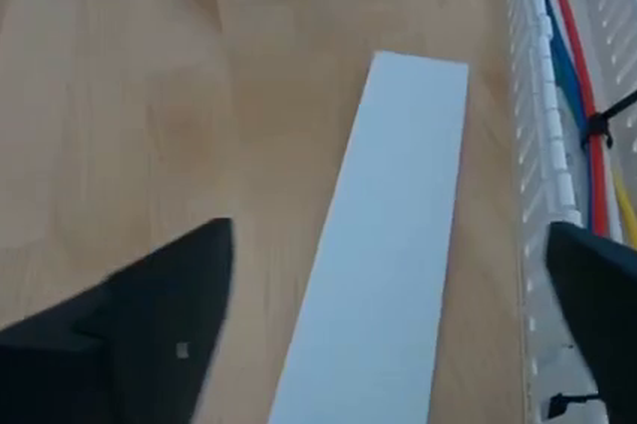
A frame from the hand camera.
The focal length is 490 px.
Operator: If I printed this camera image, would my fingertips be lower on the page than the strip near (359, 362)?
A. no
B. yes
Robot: A.
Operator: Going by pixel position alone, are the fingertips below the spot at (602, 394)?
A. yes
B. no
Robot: B.
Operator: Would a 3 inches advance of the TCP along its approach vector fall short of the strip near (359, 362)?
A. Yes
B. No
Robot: B.
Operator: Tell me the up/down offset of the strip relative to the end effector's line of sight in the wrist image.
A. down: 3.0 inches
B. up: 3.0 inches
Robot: A.
